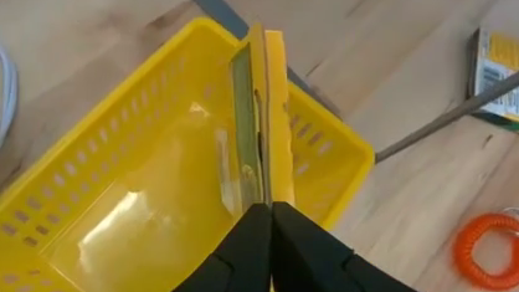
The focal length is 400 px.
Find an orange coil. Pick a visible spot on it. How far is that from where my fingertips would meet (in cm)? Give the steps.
Where the fingertips would meet: pixel (273, 220), depth: about 11.0 cm
Orange coil: pixel (499, 221), depth: about 25.9 cm
Forward = object depth - fingertip depth = 25.9 - 11.0 = 14.9 cm
Right of the fingertips: about 16.1 cm
Down from the fingertips: about 2.7 cm
Straight-line distance = sqrt(forward^2 + right^2 + down^2) = sqrt(14.9^2 + 16.1^2 + 2.7^2) = 22.1 cm
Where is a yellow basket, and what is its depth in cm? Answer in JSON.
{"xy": [111, 220], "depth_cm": 21.3}
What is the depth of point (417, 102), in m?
0.28
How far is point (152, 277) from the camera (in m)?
0.21
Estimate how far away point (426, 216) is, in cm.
25.5
